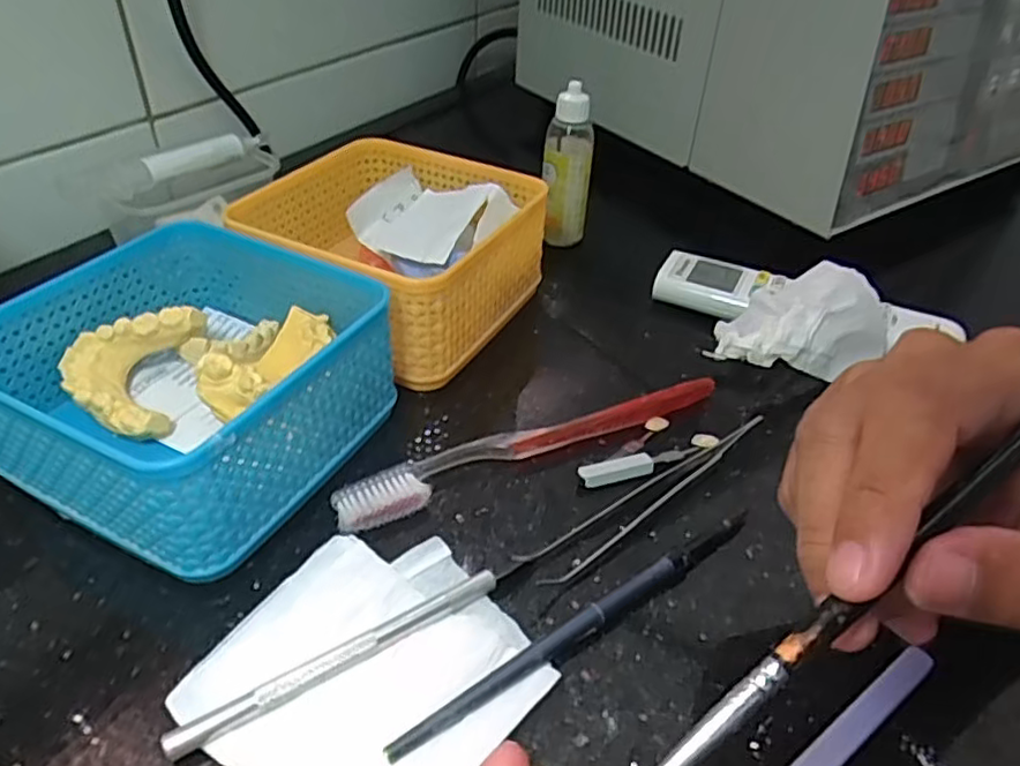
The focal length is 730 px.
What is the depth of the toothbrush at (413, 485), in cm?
32.5
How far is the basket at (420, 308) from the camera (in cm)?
39.7
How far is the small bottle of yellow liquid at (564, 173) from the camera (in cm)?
49.6
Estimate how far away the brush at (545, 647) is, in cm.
25.7
